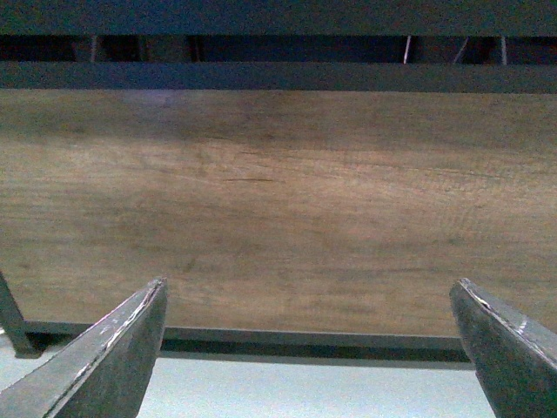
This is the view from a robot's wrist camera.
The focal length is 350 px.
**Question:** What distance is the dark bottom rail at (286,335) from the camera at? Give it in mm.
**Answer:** 602

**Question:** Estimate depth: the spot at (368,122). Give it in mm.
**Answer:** 395

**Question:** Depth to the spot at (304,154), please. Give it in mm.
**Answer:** 418

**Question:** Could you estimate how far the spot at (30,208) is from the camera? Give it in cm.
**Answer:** 47.4

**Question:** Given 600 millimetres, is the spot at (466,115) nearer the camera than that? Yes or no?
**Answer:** yes

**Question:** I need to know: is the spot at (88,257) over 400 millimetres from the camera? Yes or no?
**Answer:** yes

